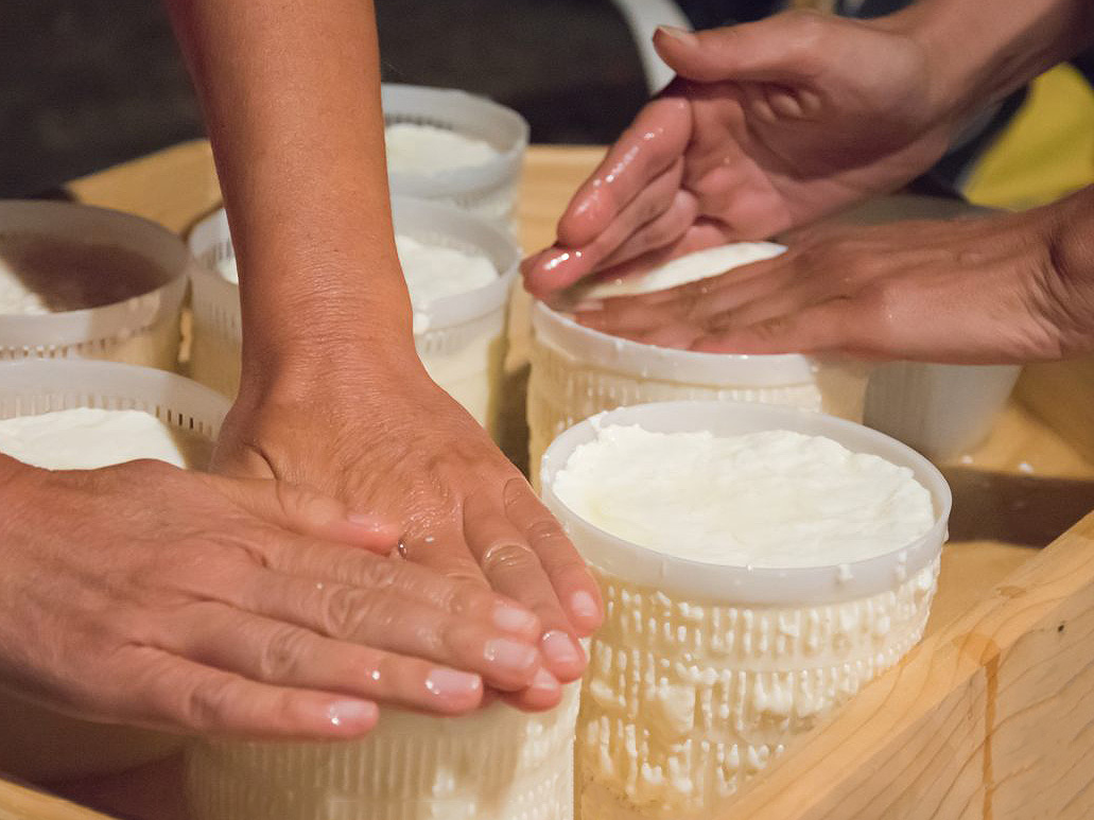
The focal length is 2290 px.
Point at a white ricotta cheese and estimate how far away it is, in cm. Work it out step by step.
Location: (745, 496)
Edge pixels: (556, 478), (933, 515)
Size in pixels = sqrt((933 - 556)**2 + (515 - 478)**2) = 379 px
Real size ~ 10.6 cm
Distance = focal length * real size / size in pixels = 2290 * 10.6 / 379 = 64.0 cm
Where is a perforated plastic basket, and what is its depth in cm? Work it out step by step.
Location: (471, 122)
Edge pixels: (397, 84), (517, 203)
Size in pixels = sqrt((517 - 397)**2 + (203 - 84)**2) = 169 px
Real size ~ 6.9 cm
Distance = focal length * real size / size in pixels = 2290 * 6.9 / 169 = 93.5 cm
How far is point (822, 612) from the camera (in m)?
0.598
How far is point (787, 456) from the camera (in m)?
0.660
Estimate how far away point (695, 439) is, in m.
0.672
